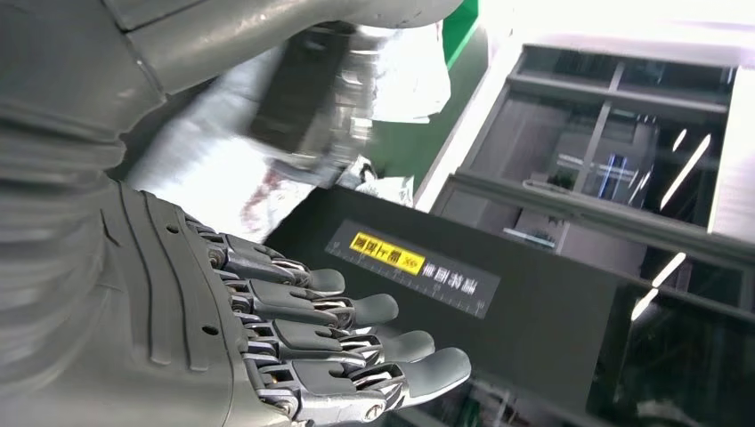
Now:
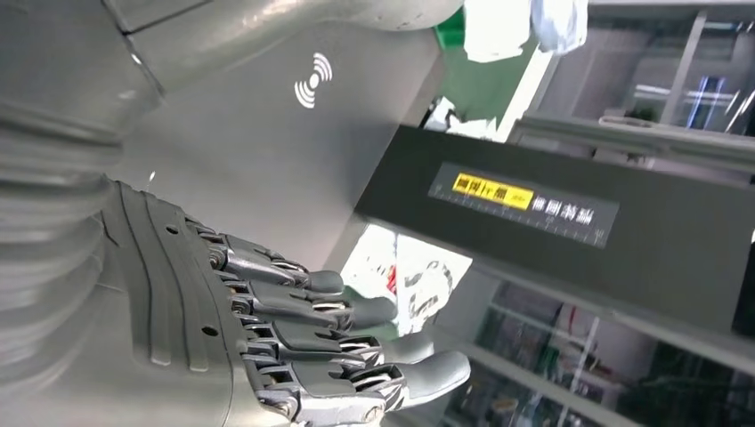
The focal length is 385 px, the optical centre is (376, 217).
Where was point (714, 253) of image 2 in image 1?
[576, 331]
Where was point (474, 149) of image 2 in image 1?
[376, 209]
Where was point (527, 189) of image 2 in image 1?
[419, 255]
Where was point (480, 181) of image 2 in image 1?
[377, 241]
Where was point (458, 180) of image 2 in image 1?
[356, 238]
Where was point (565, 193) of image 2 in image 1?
[455, 262]
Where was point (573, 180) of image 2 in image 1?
[462, 249]
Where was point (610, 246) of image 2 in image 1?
[488, 318]
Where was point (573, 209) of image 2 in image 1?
[460, 278]
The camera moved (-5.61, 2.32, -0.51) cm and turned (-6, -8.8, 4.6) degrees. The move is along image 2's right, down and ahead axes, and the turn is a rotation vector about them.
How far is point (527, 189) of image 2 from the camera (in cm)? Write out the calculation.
In image 1: (419, 255)
Lens distortion: small
Without the rotation = (419, 255) rotated by (6, 8.8, -4.6) degrees = (481, 209)
Shift in x = 481 − 527 = -46 px
Pixels from centre = 481 − 376 = 105 px
Depth = (focal length × move right − pixels from centre × move ahead) ÷ shift = (385 × (-5.61) − 105 × (-0.51)) ÷ (-46) = (-2159.85 − (-53.55)) ÷ (-46) = -2106.3 ÷ (-46) = 45.8 cm
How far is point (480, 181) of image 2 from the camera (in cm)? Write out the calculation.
In image 1: (377, 241)
Lens distortion: small
Without the rotation = (377, 241) rotated by (6, 8.8, -4.6) degrees = (437, 198)
Shift in x = 437 − 480 = -43 px
Pixels from centre = 437 − 376 = 61 px
Depth = (focal length × move right − pixels from centre × move ahead) ÷ shift = (385 × (-5.61) − 61 × (-0.51)) ÷ (-43) = (-2159.85 − (-31.11)) ÷ (-43) = -2128.74 ÷ (-43) = 49.5 cm
